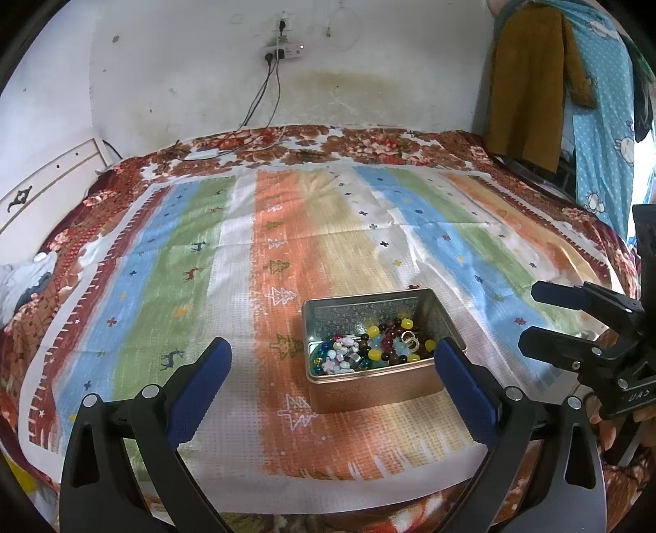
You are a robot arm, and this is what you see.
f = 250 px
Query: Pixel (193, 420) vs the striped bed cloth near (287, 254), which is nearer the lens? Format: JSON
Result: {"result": "pixel (193, 420)"}
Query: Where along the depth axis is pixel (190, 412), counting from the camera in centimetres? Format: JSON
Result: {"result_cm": 6.7}
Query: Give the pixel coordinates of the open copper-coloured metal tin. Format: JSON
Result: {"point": [371, 390]}
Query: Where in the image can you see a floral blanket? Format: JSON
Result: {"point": [328, 144]}
